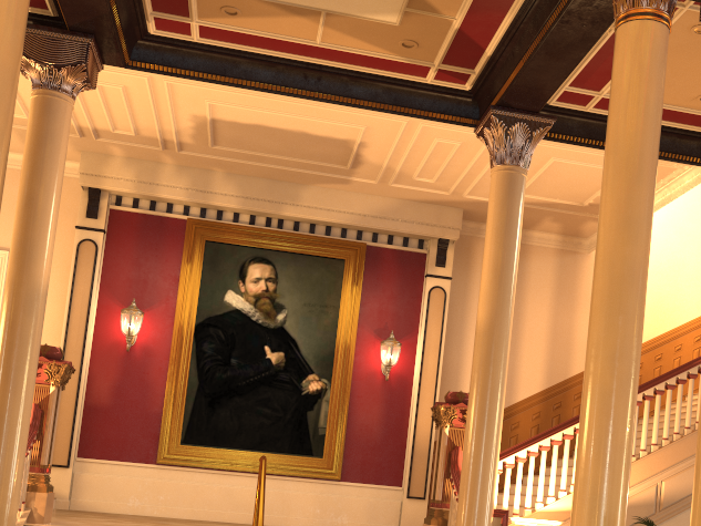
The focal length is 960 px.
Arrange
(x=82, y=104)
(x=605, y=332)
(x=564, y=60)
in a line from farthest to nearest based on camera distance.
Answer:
(x=82, y=104) → (x=564, y=60) → (x=605, y=332)

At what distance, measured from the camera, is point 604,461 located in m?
5.76

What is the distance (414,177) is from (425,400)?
3175 millimetres

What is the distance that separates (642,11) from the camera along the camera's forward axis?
6.43 metres

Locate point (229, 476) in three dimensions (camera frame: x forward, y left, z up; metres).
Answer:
(13.34, 1.65, -2.97)

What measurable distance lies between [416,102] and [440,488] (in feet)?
13.1

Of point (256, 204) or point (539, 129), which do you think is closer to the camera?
point (539, 129)

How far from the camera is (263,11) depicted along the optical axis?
897 centimetres

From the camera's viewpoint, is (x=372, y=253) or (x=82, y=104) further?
(x=372, y=253)

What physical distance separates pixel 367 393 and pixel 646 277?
8.09 m

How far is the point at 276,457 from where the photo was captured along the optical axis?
44.1 ft

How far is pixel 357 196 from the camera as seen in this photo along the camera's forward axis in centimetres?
1402

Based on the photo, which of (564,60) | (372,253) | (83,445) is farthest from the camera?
(372,253)

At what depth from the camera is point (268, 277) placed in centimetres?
1400

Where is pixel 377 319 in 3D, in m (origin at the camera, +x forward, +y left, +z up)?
(14.07, -0.40, -0.82)

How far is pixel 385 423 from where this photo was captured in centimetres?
1375

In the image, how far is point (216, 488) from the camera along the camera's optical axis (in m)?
13.3

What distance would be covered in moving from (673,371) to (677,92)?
3183 mm

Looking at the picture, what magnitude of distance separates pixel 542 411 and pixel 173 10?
26.6 feet

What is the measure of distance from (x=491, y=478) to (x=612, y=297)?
338 centimetres

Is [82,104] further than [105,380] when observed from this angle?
No

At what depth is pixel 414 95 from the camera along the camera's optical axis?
999cm

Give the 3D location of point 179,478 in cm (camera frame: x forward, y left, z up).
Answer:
(1326, 232, -297)
